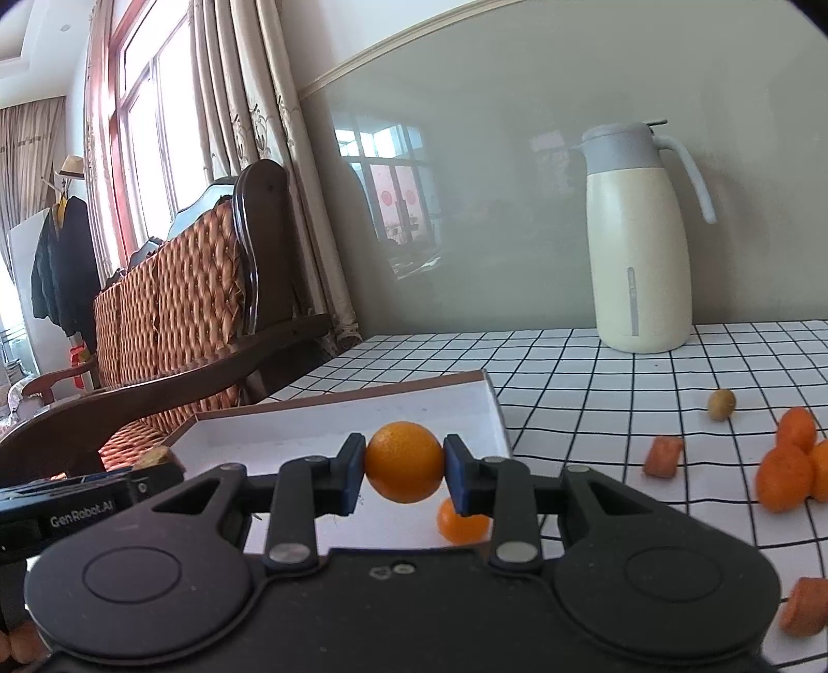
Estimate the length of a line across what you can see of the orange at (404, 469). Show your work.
Actual size ~ 2.9 cm
Endpoints: (404, 421), (404, 503)
Size in the image = 503 - 421 = 82 px
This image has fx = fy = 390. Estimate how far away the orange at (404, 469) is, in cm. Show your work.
Depth = focal length * actual size / size in the image = 390 * 2.9 / 82 = 13.8 cm
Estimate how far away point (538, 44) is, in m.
0.422
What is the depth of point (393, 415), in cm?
36.8
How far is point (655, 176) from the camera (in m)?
0.330
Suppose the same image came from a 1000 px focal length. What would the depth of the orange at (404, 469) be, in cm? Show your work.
Depth = focal length * actual size / size in the image = 1000 * 2.9 / 82 = 35.4 cm
